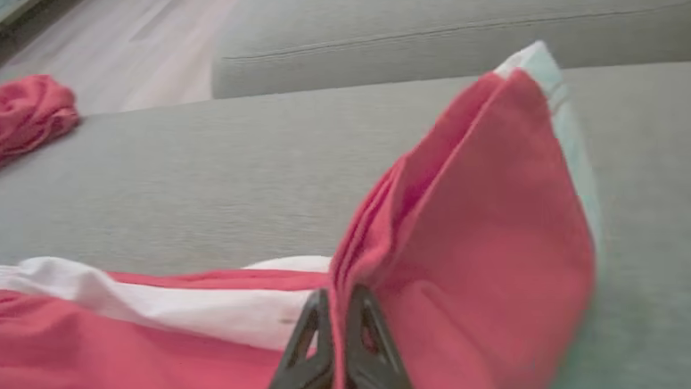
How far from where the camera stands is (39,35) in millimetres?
2205

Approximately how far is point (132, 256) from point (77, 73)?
1.740m

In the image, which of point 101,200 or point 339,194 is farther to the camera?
point 101,200

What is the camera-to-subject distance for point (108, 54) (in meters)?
1.717

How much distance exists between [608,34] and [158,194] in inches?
15.22

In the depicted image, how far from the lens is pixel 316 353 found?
0.082m

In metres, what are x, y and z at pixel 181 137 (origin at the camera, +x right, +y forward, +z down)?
(-0.124, 0.340, -0.042)

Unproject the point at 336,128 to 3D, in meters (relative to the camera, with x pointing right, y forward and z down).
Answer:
(-0.006, 0.286, -0.040)

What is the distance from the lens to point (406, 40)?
17.89 inches

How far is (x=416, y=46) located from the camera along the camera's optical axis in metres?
0.452

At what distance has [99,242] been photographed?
0.259 meters

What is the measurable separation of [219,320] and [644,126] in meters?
0.215

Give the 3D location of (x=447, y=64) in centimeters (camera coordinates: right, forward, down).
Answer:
(9.7, 44.6, -12.2)

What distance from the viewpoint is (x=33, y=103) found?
41.6cm

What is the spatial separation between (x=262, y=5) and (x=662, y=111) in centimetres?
45.5

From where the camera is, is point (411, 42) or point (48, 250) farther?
point (411, 42)

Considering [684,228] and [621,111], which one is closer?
[684,228]

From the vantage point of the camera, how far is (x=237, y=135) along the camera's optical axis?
318 mm

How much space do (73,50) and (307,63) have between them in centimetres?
181.1

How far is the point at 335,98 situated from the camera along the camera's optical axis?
326 millimetres

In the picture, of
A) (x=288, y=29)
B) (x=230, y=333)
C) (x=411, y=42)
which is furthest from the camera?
(x=288, y=29)

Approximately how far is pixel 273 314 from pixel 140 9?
7.277 feet

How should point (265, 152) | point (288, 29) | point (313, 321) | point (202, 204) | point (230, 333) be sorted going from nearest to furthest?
point (313, 321)
point (230, 333)
point (202, 204)
point (265, 152)
point (288, 29)
